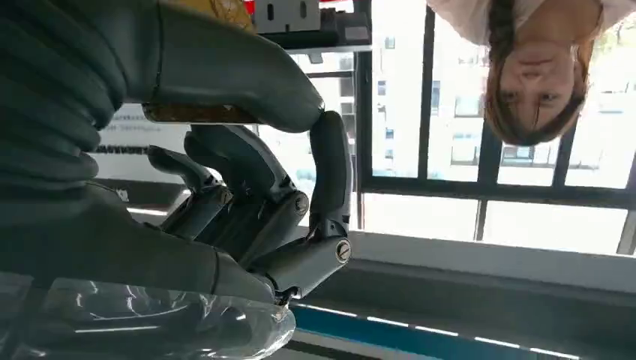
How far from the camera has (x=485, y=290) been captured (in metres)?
2.689

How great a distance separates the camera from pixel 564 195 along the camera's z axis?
8.756ft

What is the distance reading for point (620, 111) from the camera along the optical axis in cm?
244.7

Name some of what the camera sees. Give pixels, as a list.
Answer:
- thin brown card (199, 112)

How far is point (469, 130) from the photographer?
2.856 metres

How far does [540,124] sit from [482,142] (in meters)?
2.252

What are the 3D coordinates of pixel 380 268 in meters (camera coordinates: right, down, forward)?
(0.556, 0.775, 2.934)

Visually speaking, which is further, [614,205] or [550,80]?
[614,205]

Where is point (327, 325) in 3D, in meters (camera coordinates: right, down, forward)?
(0.046, 0.788, 1.778)

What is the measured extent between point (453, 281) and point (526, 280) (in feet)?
2.033

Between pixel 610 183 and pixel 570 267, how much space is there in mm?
742

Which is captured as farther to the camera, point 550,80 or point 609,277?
point 609,277

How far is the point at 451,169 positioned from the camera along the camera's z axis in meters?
2.953

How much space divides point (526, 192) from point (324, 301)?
6.657 feet

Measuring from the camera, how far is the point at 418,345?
5.140ft

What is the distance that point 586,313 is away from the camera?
2.542 m

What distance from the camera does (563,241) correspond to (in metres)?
2.775
